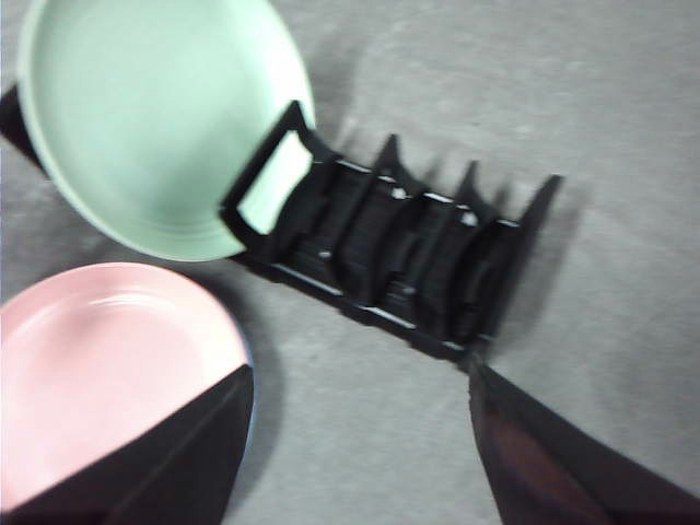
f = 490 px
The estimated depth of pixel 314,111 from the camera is seventeen inches.
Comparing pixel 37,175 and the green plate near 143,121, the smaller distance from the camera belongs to the green plate near 143,121.
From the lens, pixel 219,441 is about four inches away.
